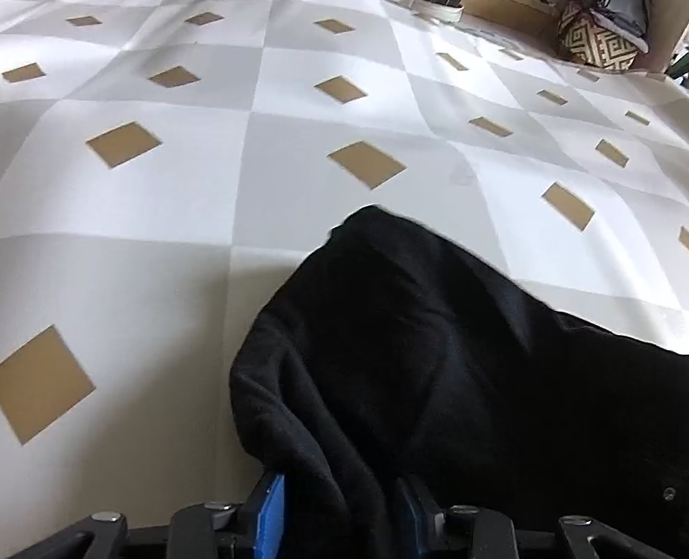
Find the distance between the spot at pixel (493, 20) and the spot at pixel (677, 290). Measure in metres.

1.86 metres or so.

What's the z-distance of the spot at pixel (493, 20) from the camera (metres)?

Around 1.84 metres.

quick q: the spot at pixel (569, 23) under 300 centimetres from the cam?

Yes

